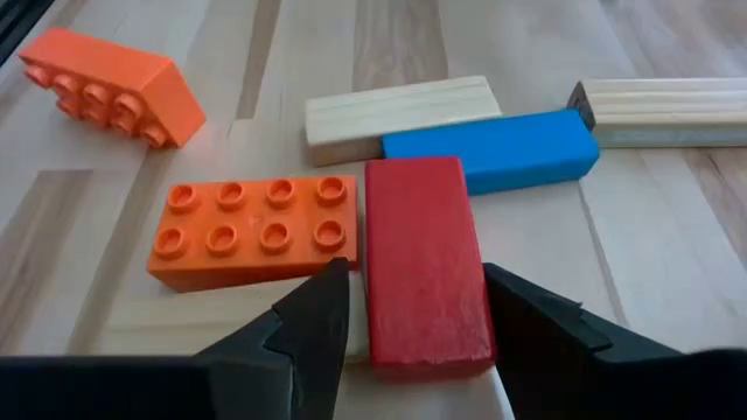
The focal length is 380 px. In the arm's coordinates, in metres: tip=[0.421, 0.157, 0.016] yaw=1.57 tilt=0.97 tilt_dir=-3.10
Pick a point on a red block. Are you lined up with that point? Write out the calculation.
Red block: at (426, 263)
Going straight down, the gripper lands at: (415, 276)
Gap right in the picture ≈ 0.003 m
Gap up in the picture ≈ -0.002 m
Picture right, in the arm's axes = (cos(yaw), sin(yaw)) = (cos(1.57), sin(1.57)) = (0.001, 1.000)
Picture up, in the arm's axes = (-sin(yaw), cos(yaw)) = (-1.000, 0.001)
Move = gap right · picture right + gap up · picture up = 0.003 · (0.001, 1.000) + (-0.002) · (-1.000, 0.001) = (0.002, 0.003) m
Target = tip + move = (0.421, 0.157) + (0.002, 0.003) = (0.423, 0.160) m
Distance to move = √(0.002² + 0.003²) = 0.004 m
Lined up (within 0.02 m)? 0.004 < 0.02, so yes
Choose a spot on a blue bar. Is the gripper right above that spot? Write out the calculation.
Blue bar: at (490, 148)
Going straight down, the gripper lands at: (415, 276)
Gap right in the picture ≈ 0.029 m
Gap up in the picture ≈ 0.049 m
Picture right, in the arm's axes = (cos(yaw), sin(yaw)) = (cos(1.57), sin(1.57)) = (0.001, 1.000)
Picture up, in the arm's axes = (-sin(yaw), cos(yaw)) = (-1.000, 0.001)
Move = gap right · picture right + gap up · picture up = 0.029 · (0.001, 1.000) + 0.049 · (-1.000, 0.001) = (-0.049, 0.029) m
Target = tip + move = (0.421, 0.157) + (-0.049, 0.029) = (0.372, 0.186) m
Distance to move = √((-0.049)² + 0.029²) = 0.057 m
Lined up (within 0.02 m)? 0.057 ≥ 0.02, so no
